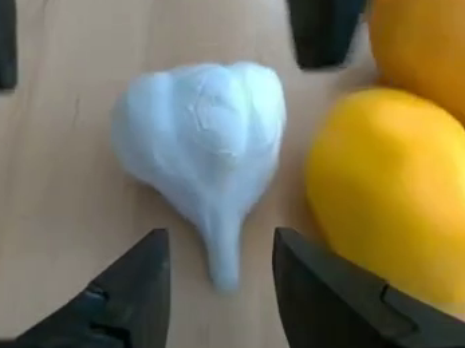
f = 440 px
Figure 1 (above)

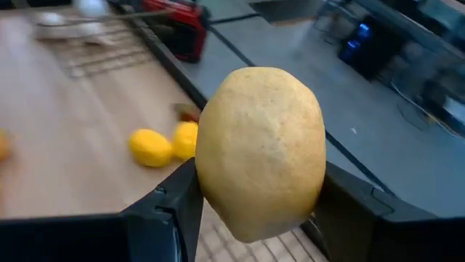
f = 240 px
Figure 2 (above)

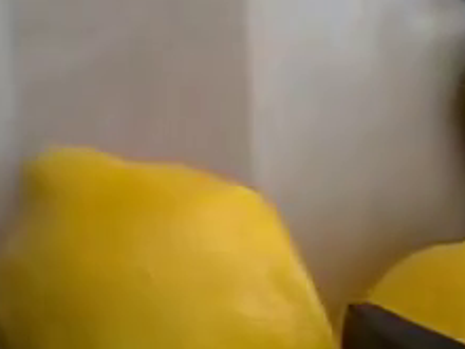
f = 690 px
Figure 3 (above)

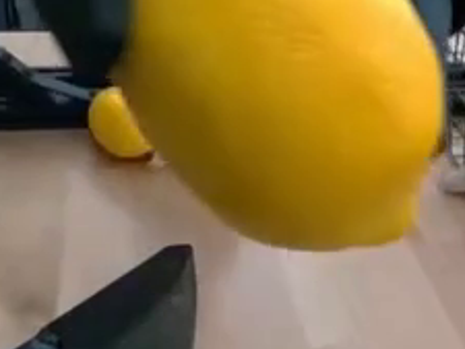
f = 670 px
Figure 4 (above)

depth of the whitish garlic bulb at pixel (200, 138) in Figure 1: 13 centimeters
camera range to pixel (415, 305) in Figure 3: 13 centimeters
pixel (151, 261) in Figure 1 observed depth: 8 centimeters
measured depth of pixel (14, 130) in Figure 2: 34 centimeters
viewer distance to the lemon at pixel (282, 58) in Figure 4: 9 centimeters
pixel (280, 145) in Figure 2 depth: 8 centimeters
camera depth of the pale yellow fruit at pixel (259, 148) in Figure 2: 8 centimeters
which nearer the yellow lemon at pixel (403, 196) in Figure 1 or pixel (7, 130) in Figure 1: The yellow lemon at pixel (403, 196) in Figure 1
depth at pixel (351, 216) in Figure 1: 14 centimeters
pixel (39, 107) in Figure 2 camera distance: 37 centimeters
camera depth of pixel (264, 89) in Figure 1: 13 centimeters
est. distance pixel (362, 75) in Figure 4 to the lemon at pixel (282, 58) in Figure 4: 1 centimeter
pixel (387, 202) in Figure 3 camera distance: 16 centimeters
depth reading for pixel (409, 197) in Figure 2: 170 centimeters
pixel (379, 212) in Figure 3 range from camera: 16 centimeters
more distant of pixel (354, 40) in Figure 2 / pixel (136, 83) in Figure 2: Pixel (354, 40) in Figure 2
